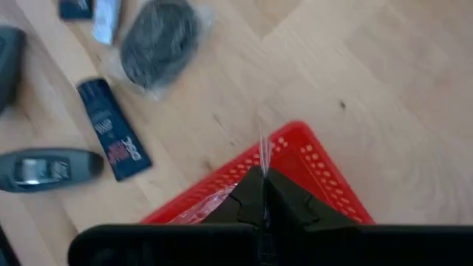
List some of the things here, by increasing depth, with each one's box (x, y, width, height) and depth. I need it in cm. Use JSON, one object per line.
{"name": "gray handheld device", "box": [0, 148, 103, 45], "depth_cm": 23.3}
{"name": "clear plastic bag", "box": [102, 0, 112, 100], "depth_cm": 23.7}
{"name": "dark blue box", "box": [78, 78, 74, 103], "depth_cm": 23.8}

